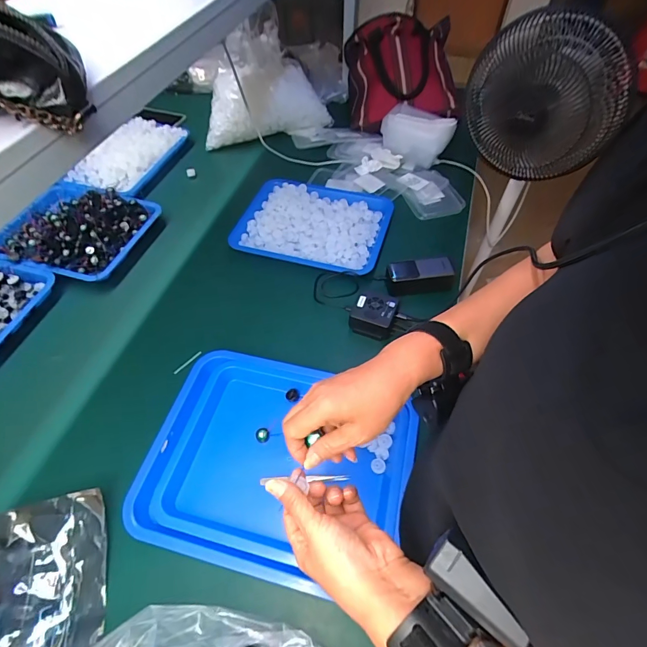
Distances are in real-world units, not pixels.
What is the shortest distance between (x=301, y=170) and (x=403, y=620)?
0.981 meters

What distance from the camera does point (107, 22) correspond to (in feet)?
2.406

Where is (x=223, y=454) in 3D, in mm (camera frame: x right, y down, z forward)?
(-159, 208, 602)

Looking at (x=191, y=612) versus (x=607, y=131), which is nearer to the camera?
(x=191, y=612)

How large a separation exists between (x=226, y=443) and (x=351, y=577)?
0.380 m

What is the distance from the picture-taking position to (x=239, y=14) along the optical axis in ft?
2.065

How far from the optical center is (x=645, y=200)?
0.229 meters

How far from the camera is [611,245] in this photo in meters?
0.245

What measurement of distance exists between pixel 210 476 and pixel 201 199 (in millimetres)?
681

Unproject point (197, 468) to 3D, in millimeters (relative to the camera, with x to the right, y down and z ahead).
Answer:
(-193, 221, 581)

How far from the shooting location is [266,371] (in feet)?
2.150

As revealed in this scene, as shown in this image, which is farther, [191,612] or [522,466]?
[191,612]

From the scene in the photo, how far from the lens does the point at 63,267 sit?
0.775 m

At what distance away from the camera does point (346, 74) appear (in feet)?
3.864

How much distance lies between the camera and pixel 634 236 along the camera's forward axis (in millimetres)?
230

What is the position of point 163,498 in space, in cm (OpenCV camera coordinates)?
(-22.7, 24.7, 53.7)

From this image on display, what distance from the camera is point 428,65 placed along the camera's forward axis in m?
1.052

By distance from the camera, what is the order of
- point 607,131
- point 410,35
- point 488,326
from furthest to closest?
point 410,35 > point 607,131 > point 488,326

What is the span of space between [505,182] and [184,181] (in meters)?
0.842

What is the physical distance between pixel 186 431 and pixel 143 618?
239mm

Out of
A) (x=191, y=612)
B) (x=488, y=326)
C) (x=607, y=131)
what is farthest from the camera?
(x=607, y=131)

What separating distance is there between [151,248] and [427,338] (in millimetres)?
715

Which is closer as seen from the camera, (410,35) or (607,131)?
(607,131)
